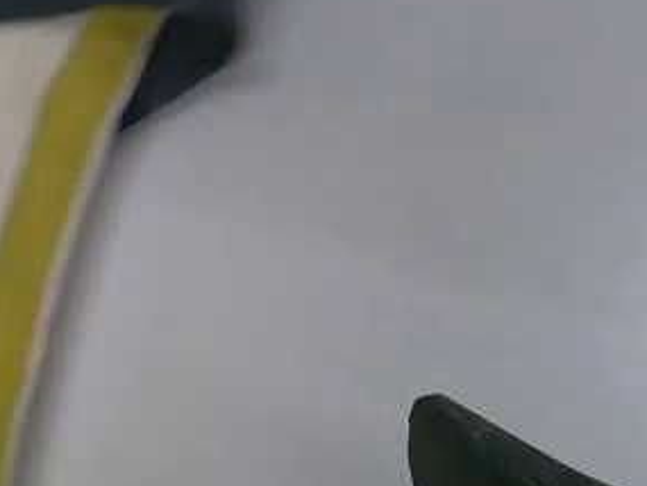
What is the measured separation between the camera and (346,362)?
0.342 m

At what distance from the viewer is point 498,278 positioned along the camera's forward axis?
12.96 inches

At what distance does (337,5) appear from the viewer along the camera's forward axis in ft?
1.222

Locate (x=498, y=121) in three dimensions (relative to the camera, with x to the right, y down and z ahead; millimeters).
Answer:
(62, -43, 341)

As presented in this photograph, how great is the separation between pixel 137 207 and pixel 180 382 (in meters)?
0.080

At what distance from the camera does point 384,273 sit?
13.53 inches

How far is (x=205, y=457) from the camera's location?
0.353m

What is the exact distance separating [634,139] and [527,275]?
5.7 centimetres

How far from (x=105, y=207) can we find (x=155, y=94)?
0.179ft

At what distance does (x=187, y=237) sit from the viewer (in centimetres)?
37.5

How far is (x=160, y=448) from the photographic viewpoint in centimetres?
36.1

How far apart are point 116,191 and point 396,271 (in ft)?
0.434

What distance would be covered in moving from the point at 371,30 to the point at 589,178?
102 millimetres

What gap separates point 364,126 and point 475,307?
0.273ft

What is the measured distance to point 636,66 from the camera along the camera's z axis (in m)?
0.329

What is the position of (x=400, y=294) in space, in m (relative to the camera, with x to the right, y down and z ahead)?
(0.027, 0.019, 0.340)

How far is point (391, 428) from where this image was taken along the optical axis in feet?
1.086

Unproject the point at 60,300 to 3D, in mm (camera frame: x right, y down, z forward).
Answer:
(-118, 26, 392)
